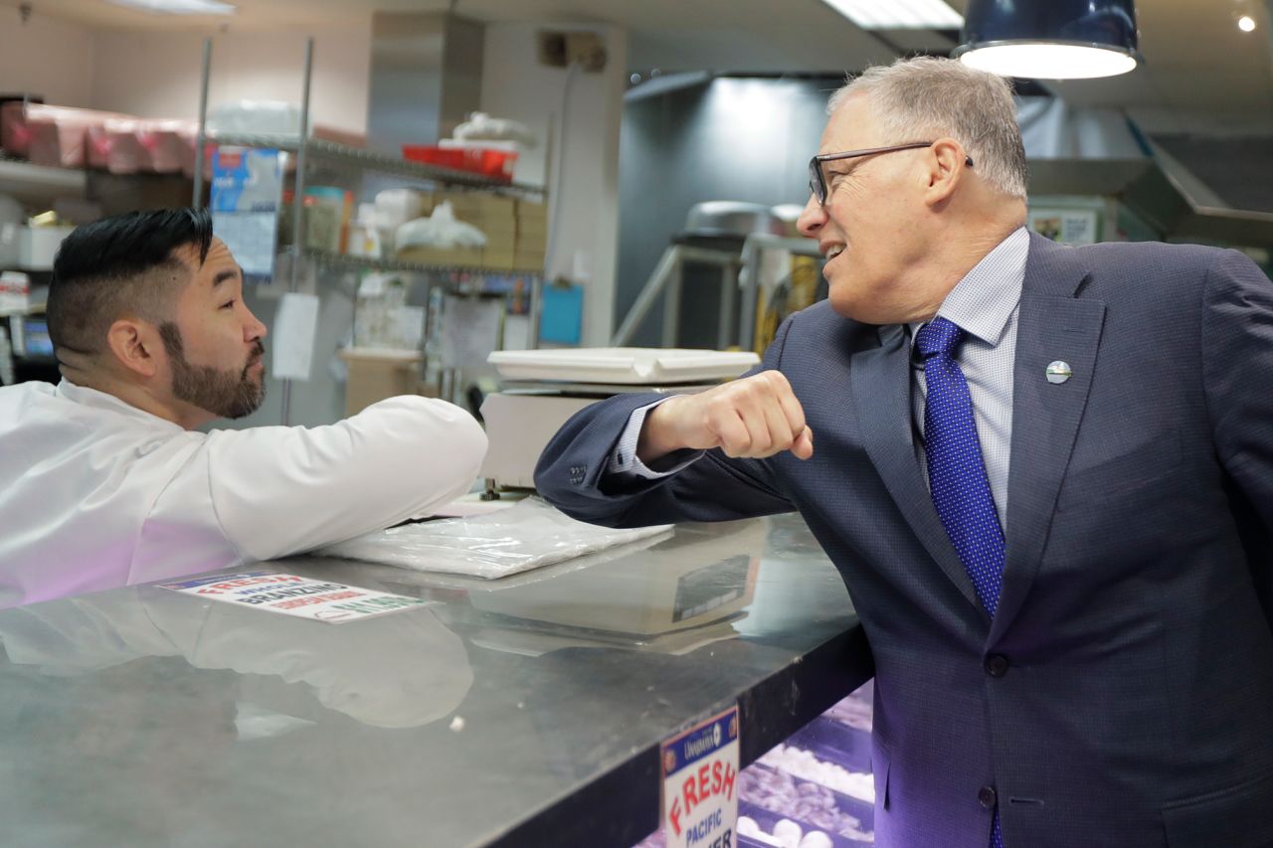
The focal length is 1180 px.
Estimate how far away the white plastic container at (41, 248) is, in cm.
656.6
